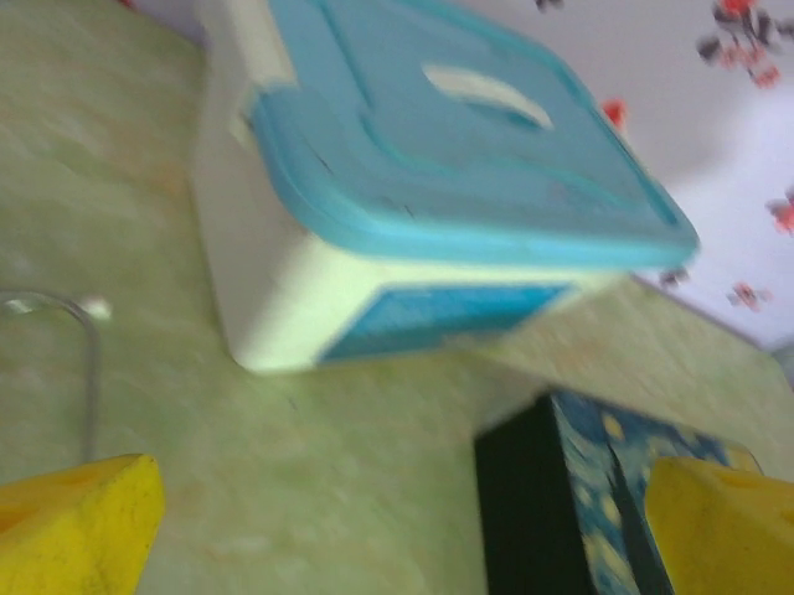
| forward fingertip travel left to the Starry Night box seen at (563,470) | 138 mm |
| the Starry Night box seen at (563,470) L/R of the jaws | right |
